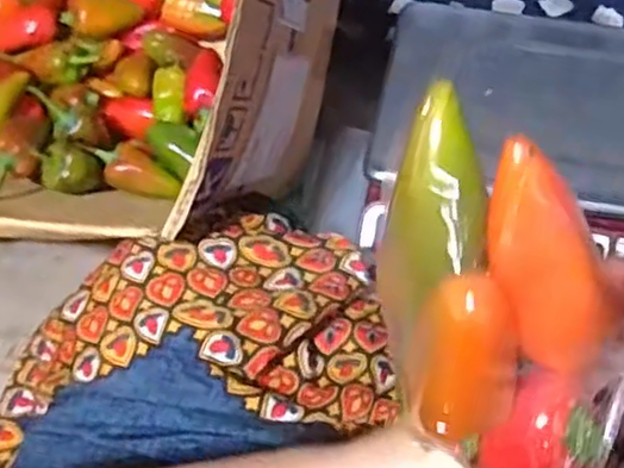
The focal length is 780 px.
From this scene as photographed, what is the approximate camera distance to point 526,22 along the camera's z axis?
0.769m

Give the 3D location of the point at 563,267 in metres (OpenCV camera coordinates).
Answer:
(0.080, 0.010, 0.238)

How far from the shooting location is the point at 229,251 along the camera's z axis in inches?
20.27

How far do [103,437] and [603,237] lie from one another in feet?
1.321

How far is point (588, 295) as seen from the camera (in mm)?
243

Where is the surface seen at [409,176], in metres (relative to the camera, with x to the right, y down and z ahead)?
(0.031, -0.018, 0.238)

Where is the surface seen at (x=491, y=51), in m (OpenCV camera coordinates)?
(0.187, -0.190, 0.782)

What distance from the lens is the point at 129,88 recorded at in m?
0.698

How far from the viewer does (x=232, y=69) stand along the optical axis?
18.30 inches

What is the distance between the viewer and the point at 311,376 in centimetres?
47.7

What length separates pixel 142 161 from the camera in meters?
0.674

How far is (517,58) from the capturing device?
783mm

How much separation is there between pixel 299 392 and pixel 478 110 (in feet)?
1.427

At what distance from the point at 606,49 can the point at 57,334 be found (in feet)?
1.915

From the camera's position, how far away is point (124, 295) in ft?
1.632
